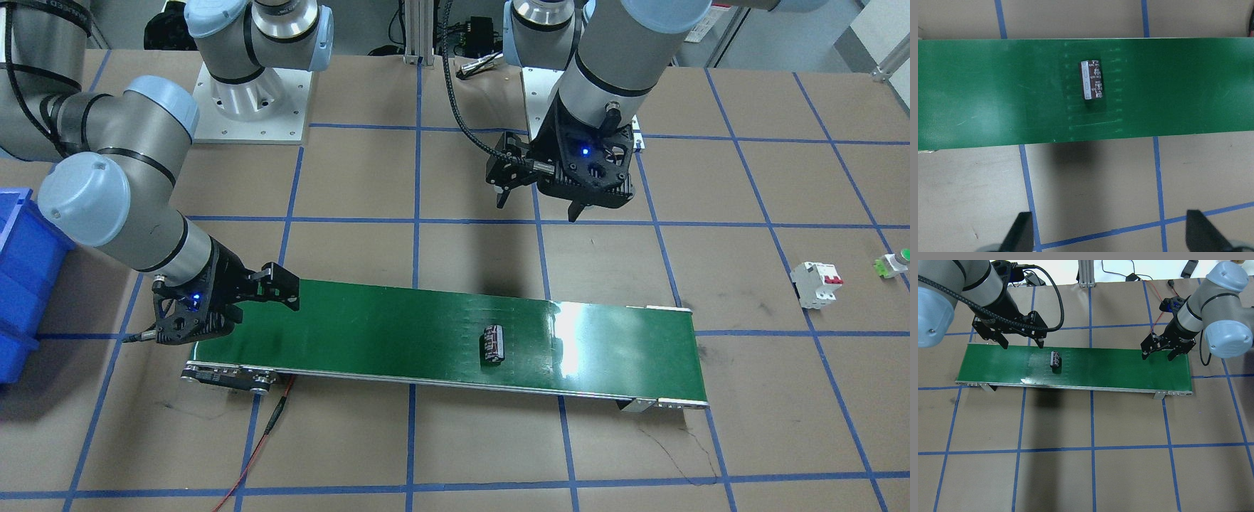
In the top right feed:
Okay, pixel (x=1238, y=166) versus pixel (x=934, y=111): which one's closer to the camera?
pixel (x=934, y=111)

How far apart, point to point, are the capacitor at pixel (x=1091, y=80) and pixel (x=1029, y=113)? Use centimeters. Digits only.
10.0

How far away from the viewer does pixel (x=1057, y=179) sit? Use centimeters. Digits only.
45.2

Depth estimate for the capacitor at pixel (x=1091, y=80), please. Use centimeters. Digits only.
35.8

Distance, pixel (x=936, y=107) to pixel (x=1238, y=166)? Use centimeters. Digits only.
54.1

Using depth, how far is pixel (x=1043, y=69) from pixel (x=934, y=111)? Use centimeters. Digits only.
15.6

